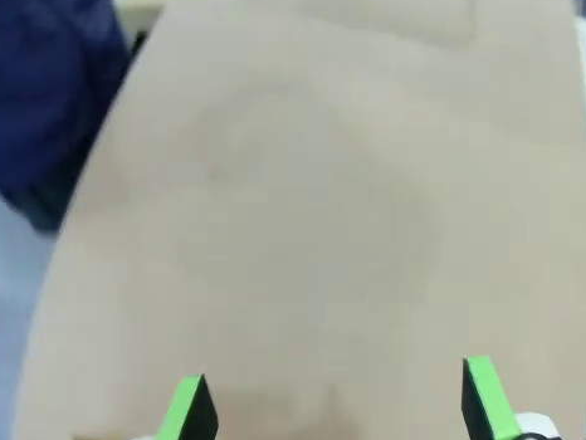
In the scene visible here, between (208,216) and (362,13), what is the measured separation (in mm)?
344

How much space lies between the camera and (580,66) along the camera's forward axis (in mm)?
553

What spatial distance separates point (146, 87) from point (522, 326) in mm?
507

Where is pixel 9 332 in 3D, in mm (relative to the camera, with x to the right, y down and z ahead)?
(-979, 362, 1326)

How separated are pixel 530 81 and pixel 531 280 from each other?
0.279m

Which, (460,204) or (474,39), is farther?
(474,39)

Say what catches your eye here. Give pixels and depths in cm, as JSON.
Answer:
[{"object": "bare brown table", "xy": [328, 230], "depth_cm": 46.0}]

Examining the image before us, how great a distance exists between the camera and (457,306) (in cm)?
42.9

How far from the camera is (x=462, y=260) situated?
0.447 m

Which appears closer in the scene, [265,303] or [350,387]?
[350,387]

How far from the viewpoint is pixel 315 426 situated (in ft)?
1.277

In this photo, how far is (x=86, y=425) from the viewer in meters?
0.388

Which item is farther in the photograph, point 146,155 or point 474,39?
point 474,39

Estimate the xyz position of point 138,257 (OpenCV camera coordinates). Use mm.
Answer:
(-158, 36, 451)

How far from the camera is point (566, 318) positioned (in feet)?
1.383

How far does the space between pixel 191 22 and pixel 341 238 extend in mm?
356

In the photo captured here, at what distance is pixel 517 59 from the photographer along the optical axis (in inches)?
21.63

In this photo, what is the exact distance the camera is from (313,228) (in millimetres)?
461
